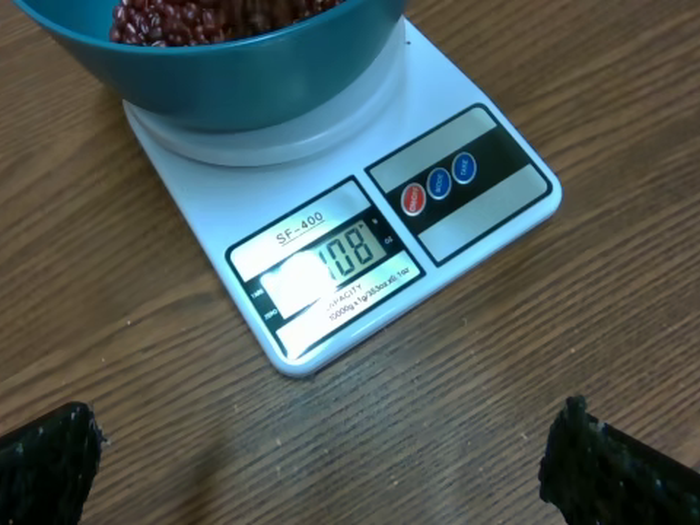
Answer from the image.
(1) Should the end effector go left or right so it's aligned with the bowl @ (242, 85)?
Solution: Left.
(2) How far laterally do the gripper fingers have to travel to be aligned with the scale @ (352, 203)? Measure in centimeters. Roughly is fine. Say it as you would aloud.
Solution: Right one centimetre.
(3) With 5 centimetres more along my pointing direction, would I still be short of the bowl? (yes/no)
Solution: Yes.
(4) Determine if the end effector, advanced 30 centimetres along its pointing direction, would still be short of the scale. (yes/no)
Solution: No.
